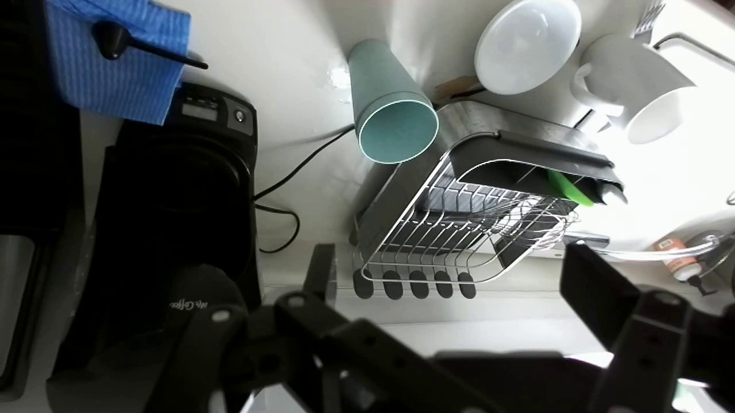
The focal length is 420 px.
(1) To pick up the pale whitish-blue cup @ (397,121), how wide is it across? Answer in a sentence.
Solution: I'd say 78 millimeters.
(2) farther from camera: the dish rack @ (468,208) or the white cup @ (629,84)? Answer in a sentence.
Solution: It's the dish rack.
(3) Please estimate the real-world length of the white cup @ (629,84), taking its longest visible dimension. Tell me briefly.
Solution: Around 158 millimeters long.
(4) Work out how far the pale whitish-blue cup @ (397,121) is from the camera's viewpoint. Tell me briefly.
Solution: Looks like 483 millimeters.
